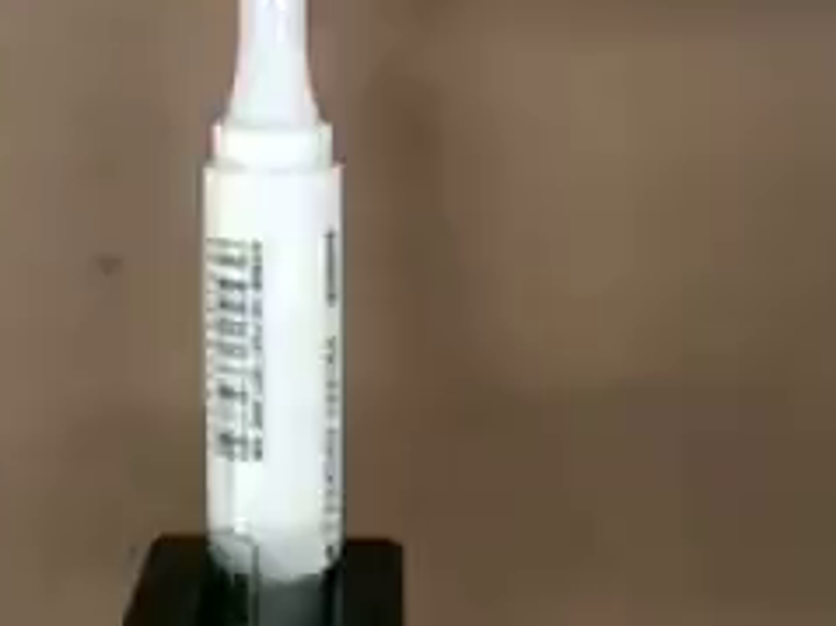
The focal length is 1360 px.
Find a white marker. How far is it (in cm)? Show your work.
Pixel: (271, 173)
Edges: (208, 454), (341, 454)
Size in pixels = 341 - 208 = 133 px
Actual size ≈ 1.4 cm
Depth = focal length · actual size / size in pixels = 1360 · 1.4 / 133 = 14.3 cm
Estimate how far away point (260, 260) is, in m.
0.136
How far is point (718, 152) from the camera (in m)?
0.179
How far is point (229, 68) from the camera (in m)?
0.179
